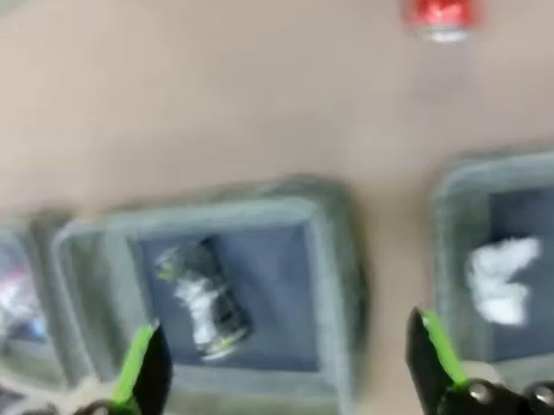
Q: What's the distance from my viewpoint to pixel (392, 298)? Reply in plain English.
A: 390mm from the camera.
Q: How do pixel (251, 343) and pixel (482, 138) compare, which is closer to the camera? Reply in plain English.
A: It's pixel (482, 138).
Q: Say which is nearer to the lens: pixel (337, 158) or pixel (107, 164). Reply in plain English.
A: pixel (337, 158)
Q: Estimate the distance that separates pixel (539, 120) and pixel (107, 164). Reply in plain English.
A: About 463mm, straight-line.
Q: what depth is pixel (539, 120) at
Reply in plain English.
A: Close to 310mm.
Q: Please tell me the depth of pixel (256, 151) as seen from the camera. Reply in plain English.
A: Close to 420mm.
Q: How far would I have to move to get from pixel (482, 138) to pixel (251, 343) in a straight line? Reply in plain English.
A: Approximately 310mm.
